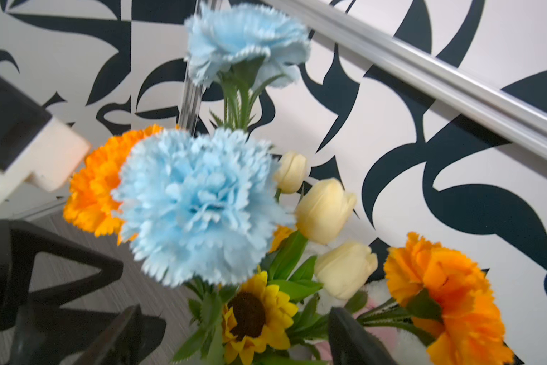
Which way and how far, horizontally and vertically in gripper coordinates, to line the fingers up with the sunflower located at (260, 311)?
right: 1.0 centimetres; down: 8.2 centimetres
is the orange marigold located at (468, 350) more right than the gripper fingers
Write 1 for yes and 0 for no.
1
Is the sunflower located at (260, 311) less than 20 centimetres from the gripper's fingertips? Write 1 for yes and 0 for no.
1
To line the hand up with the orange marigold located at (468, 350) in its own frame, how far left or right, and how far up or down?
right: 11.0 centimetres; down: 3.6 centimetres
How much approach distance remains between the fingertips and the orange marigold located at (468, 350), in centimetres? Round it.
approximately 1 centimetre
